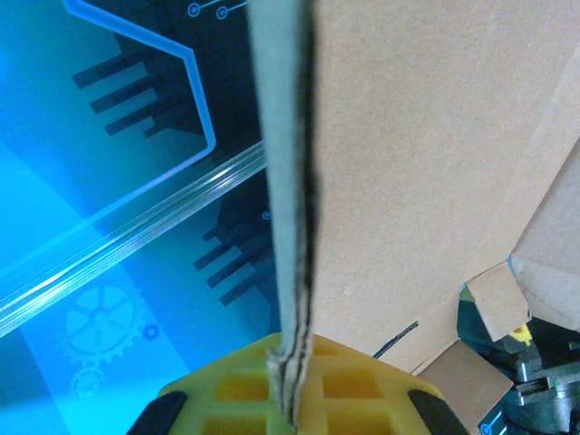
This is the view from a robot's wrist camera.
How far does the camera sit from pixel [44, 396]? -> 56.1 cm
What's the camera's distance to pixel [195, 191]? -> 70.8 cm
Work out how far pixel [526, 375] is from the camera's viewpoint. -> 25.3 cm
